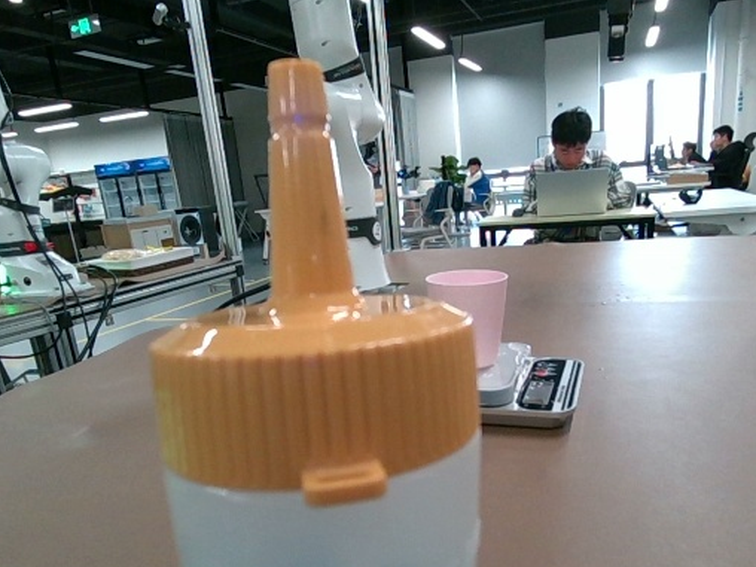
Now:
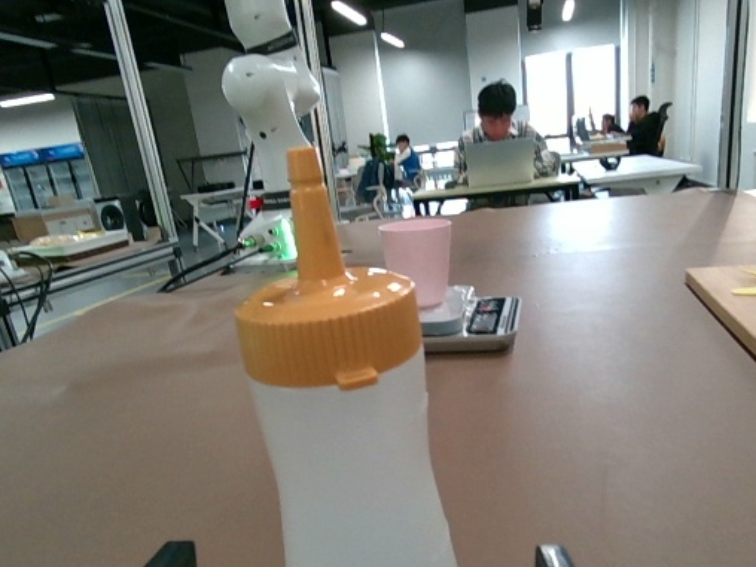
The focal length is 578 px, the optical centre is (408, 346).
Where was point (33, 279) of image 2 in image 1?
[98, 292]
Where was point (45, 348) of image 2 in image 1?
[84, 376]
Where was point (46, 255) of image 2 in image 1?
[113, 268]
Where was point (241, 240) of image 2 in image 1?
hidden
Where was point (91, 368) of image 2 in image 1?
[120, 405]
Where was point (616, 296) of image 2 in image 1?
[696, 365]
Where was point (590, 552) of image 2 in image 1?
out of view
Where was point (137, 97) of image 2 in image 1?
[212, 118]
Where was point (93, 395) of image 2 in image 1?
[112, 440]
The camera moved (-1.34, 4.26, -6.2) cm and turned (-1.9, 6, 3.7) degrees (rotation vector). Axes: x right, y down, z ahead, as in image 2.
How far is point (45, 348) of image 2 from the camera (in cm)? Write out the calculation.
In image 1: (84, 376)
Lens distortion: small
With the camera's turn undone = (84, 376) rotated by (1.9, -6, -3.7) degrees = (2, 382)
Disparity in x = 2 - 45 = -43 px
Pixels from centre = 2 - 408 = -406 px
Depth = (focal length × move right - pixels from centre × move ahead) / disparity = (578 × (-1.34) - (-406) × (-6.2)) / (-43) = (-774.52 - 2517.2) / (-43) = -3291.72 / (-43) = 76.6 cm
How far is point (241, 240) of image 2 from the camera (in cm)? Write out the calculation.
In image 1: hidden, so can't triangulate
Depth ≈ 117.5 cm
